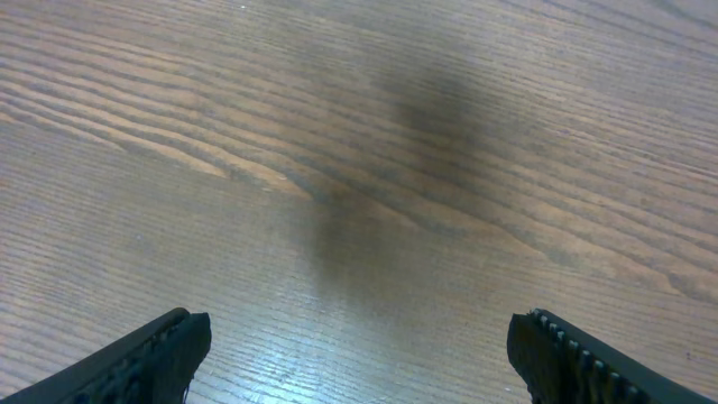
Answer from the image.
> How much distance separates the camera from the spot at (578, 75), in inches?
10.8 inches
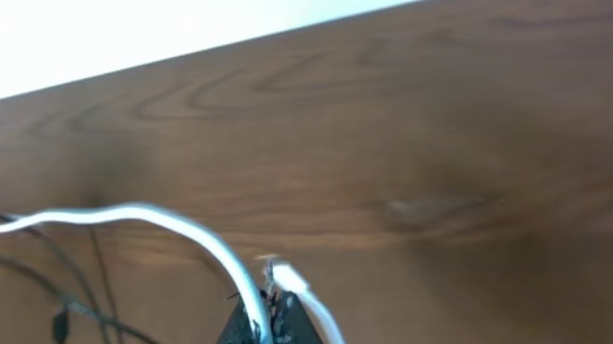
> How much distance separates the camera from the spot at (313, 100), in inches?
20.9 inches
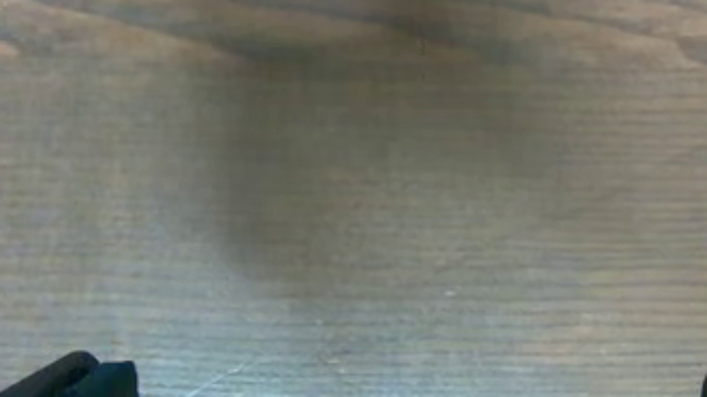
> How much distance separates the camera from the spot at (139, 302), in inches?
9.4 inches
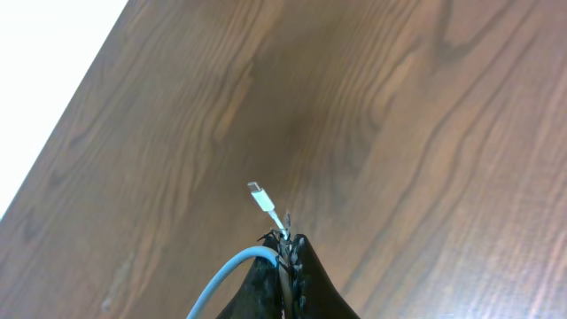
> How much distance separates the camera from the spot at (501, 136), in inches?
10.5 inches
